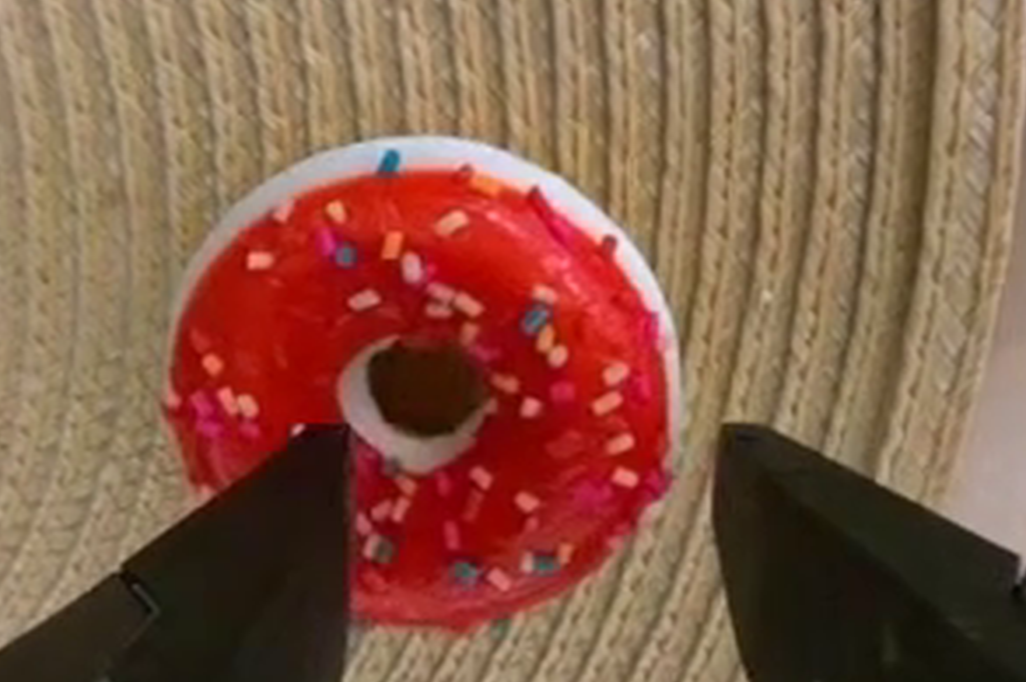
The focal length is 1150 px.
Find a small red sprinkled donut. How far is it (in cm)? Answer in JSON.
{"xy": [421, 299], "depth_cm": 10.4}
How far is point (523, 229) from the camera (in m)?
0.103
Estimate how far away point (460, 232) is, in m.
0.102
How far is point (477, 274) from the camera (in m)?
0.102
